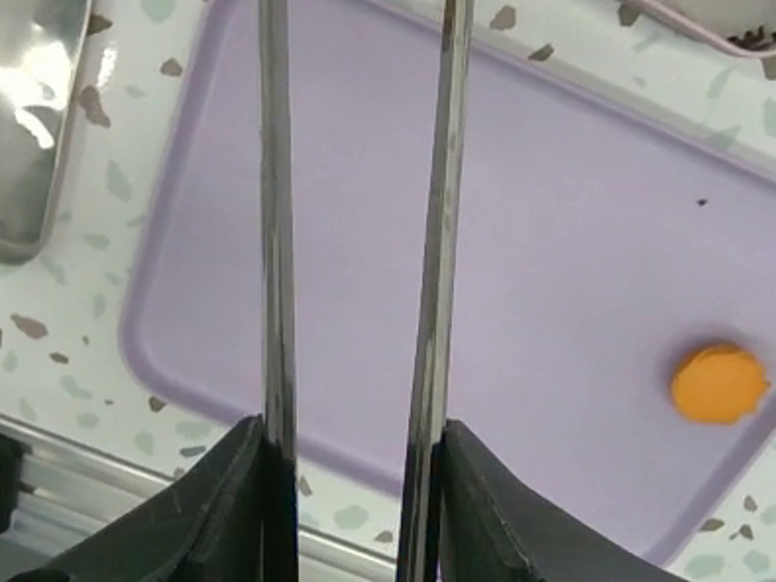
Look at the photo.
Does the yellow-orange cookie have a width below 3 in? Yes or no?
yes

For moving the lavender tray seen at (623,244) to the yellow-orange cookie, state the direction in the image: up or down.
down

